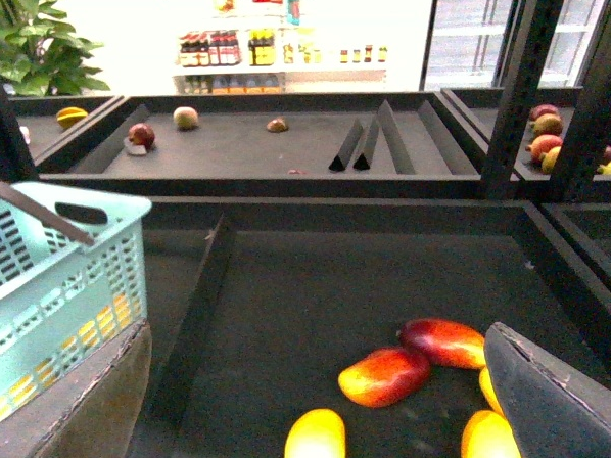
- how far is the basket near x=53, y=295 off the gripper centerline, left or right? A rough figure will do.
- 9 in to the left.
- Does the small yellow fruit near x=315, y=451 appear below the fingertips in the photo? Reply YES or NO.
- YES.
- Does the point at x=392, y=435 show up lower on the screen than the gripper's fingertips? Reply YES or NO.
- YES.
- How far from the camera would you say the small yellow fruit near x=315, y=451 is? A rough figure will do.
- It's 17 in away.
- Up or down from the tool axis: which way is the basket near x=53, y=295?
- Move the gripper down.
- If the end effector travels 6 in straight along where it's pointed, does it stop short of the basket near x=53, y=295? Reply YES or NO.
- YES.
